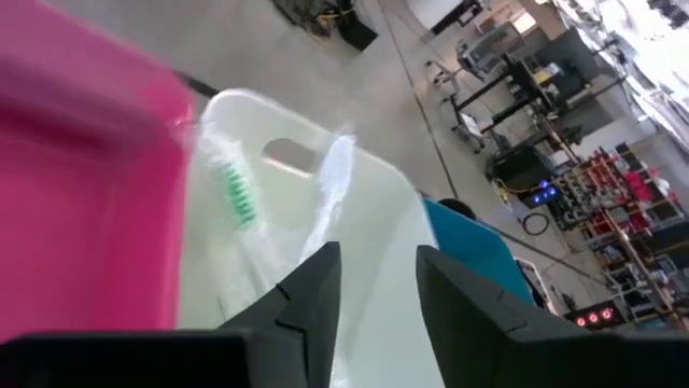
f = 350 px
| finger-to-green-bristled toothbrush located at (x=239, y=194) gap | 6 cm |
